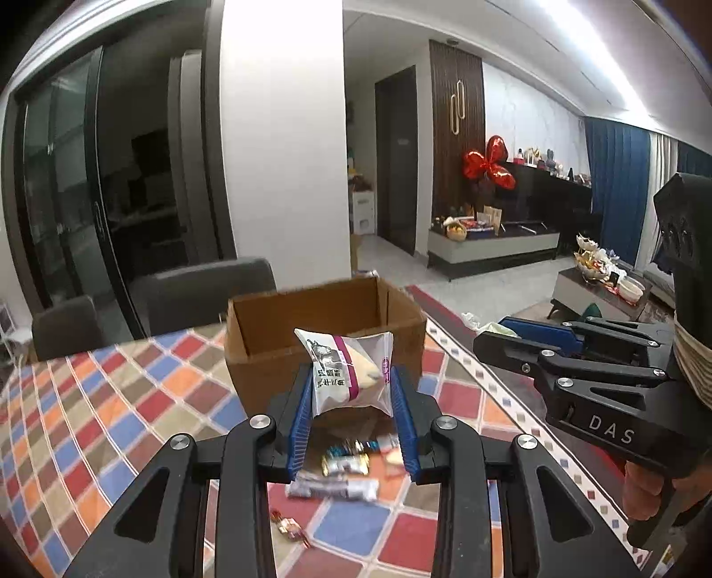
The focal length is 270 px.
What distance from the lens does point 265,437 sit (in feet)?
0.241

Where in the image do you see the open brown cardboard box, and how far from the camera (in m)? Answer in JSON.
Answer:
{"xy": [274, 378], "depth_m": 0.273}

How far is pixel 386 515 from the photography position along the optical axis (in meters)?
0.237

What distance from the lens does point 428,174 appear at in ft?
7.514

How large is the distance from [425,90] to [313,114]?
161.2 centimetres

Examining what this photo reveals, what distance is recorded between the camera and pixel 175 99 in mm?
912

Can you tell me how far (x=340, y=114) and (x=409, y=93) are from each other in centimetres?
174.4

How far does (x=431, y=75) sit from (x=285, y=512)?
280.8cm

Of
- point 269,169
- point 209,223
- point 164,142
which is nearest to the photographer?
point 269,169

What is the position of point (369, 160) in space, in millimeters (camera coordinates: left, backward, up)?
(-221, -3306, 1903)

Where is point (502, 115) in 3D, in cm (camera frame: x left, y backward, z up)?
(-158.2, -205.9, 197.7)

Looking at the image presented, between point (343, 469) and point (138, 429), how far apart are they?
1.121 ft

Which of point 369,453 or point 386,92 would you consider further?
point 386,92

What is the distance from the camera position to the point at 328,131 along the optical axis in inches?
43.90

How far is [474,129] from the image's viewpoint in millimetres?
2049

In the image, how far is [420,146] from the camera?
89.07 inches

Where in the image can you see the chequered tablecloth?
(89, 409)

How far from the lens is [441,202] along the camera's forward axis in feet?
7.724

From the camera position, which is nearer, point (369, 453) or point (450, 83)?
point (369, 453)
